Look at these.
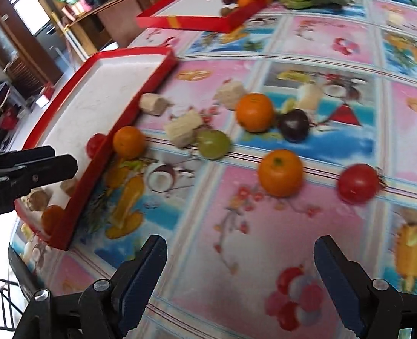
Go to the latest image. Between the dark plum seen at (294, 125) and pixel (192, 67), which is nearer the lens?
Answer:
dark plum seen at (294, 125)
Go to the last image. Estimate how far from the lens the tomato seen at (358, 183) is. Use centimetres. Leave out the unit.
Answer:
13.2
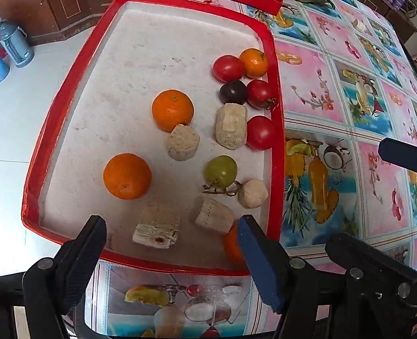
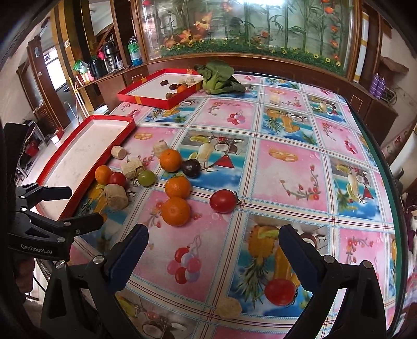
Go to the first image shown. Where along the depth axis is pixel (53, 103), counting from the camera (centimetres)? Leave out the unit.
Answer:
33.2
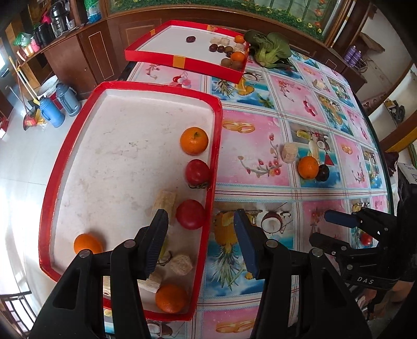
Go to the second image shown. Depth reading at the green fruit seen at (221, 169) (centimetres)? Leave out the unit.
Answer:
17.8
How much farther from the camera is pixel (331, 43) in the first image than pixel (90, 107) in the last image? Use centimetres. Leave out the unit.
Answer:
5.3
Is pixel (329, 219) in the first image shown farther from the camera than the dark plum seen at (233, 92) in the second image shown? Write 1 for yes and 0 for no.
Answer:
0
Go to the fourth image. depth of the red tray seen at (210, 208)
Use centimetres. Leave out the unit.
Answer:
16.5
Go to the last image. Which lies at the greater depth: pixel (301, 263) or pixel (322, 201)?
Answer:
pixel (322, 201)
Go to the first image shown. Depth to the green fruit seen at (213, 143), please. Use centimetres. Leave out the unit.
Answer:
19.4
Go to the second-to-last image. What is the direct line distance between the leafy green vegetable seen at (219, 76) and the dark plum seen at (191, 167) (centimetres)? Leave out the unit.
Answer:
30.3
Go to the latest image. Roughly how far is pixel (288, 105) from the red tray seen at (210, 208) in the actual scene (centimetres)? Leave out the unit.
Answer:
26.7
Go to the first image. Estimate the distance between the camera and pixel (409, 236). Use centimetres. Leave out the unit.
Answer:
11.9
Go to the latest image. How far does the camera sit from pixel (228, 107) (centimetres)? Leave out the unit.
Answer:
25.3
